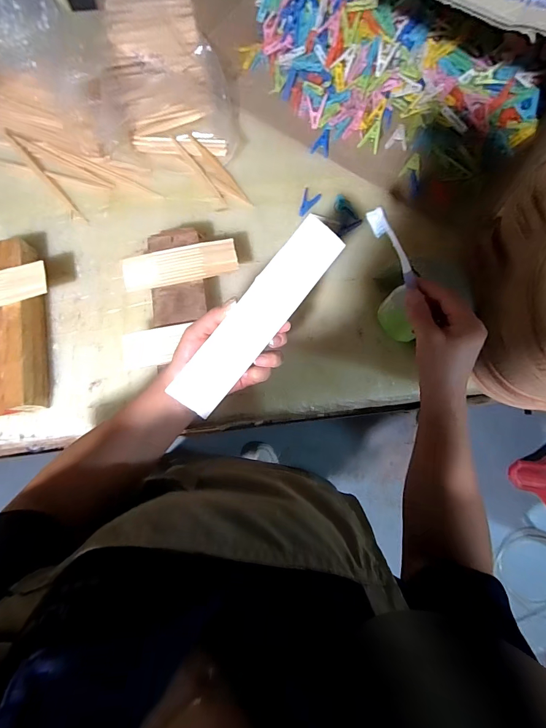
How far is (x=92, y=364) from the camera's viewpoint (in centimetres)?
58.4

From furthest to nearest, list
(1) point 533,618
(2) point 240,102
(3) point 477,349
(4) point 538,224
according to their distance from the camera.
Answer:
(1) point 533,618, (2) point 240,102, (4) point 538,224, (3) point 477,349

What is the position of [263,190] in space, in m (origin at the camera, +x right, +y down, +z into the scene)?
(-0.018, -0.321, 0.654)

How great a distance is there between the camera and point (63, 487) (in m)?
0.341

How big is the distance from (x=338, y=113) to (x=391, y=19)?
0.173 m

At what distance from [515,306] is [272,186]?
1.477ft

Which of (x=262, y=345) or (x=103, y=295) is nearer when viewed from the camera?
(x=262, y=345)

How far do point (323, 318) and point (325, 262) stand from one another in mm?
229

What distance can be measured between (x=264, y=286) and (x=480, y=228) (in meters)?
0.434

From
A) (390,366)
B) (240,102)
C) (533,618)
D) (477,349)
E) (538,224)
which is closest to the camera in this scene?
(477,349)

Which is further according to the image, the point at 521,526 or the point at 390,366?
the point at 521,526

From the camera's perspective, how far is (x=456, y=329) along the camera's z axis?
0.362 metres

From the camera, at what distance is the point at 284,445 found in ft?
4.427

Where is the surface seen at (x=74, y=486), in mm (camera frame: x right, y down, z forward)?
(-193, 119, 344)

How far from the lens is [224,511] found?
0.909ft

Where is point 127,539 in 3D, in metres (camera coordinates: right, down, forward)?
(-0.097, 0.117, 0.236)

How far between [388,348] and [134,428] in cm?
41.4

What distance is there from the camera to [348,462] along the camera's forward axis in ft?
4.464

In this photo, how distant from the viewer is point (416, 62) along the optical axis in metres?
0.642

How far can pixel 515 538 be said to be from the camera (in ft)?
4.532

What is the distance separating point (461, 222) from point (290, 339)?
0.354m

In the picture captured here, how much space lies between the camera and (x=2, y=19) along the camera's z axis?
54.4 centimetres

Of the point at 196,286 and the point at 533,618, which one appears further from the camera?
the point at 533,618
